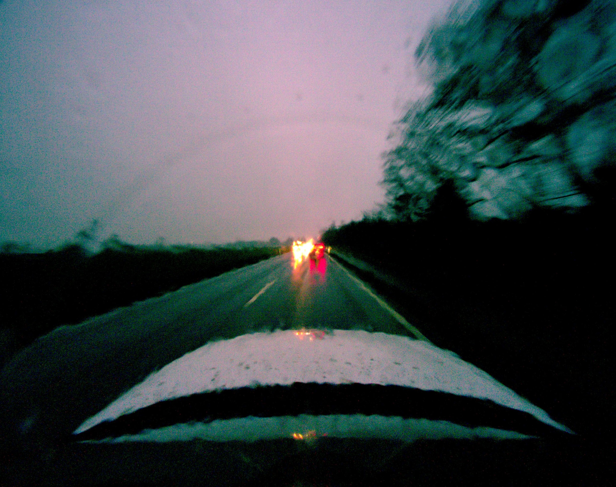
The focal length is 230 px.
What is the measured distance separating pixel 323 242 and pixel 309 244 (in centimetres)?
152

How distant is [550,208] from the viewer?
1112 cm

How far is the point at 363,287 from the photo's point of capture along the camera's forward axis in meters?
8.05

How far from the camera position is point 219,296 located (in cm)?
688

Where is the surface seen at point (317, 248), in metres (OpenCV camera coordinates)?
(0.56, 0.69, 25.50)

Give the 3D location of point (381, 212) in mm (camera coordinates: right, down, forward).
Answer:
(10218, -4310, 34168)

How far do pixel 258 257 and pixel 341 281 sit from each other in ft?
62.5

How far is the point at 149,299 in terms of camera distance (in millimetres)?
7913

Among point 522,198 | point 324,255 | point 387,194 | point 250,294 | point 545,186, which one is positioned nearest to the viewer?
point 250,294

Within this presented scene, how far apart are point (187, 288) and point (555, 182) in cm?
1859

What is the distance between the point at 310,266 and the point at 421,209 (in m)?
14.3

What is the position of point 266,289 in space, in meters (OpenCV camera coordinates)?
(-1.57, 1.57, 7.82)

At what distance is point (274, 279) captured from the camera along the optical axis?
9.91m

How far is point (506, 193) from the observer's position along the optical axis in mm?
10904

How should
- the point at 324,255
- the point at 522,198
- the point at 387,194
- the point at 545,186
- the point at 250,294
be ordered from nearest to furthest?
the point at 250,294, the point at 545,186, the point at 522,198, the point at 387,194, the point at 324,255

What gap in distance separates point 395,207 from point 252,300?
2572 centimetres

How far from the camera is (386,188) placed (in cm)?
1319

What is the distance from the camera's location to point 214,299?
6.54m

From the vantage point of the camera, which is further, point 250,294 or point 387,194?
point 387,194

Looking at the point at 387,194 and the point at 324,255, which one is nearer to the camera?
the point at 387,194

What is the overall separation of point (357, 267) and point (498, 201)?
768 centimetres

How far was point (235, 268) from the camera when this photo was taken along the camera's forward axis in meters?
17.9

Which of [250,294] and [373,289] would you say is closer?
[250,294]
